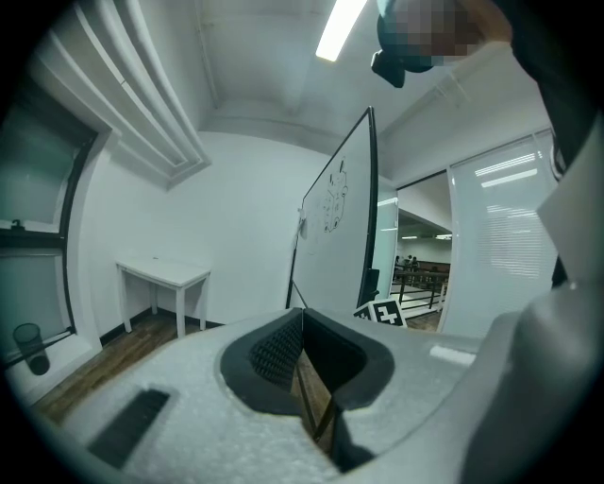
1. Which has more distance from the camera: the surface at [279, 134] or the surface at [220, 215]? Answer in a sentence.
It would be the surface at [279, 134].
2. Estimate the camera's range to the surface at [288, 251]. In feet, please. Tell me briefly.
About 5.5 ft from the camera.
3. The surface at [401, 297] closer than the surface at [212, 165]? True or false?
False
4. Estimate depth: the surface at [287, 207]. In feet, please. Answer in a sentence.
The camera is 5.5 ft from the surface at [287, 207].
